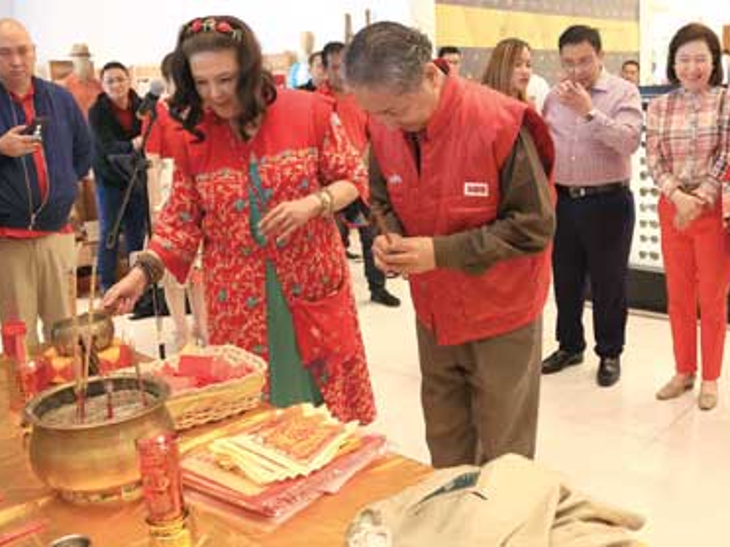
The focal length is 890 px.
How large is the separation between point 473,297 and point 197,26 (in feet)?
2.86

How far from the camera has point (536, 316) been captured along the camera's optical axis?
2.09 m

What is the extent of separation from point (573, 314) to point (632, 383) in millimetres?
415

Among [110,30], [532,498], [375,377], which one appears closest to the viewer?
[532,498]

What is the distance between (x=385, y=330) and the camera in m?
4.90

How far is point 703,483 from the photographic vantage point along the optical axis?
2.86 m

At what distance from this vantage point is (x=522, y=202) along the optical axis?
6.27 ft

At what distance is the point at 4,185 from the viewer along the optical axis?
3.36 metres

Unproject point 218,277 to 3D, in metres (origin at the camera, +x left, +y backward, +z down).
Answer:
(0.36, -2.22, 0.01)

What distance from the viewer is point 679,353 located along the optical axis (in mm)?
3630

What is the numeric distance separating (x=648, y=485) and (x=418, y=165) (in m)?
1.52

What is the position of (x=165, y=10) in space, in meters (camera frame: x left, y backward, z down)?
(1.64, -7.54, -2.18)

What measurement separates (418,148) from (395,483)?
851 mm

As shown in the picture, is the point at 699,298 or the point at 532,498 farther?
the point at 699,298

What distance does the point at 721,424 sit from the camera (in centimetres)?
332

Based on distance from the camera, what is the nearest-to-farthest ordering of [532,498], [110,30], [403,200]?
[532,498]
[403,200]
[110,30]

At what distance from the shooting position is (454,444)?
7.45ft

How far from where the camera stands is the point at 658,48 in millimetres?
10541

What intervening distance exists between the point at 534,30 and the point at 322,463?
19.4 feet

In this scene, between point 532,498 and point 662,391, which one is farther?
point 662,391

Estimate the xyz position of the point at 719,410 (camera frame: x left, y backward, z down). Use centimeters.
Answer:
(-140, -345, 54)

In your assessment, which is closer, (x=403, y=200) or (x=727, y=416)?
(x=403, y=200)

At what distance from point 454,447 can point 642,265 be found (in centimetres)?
299
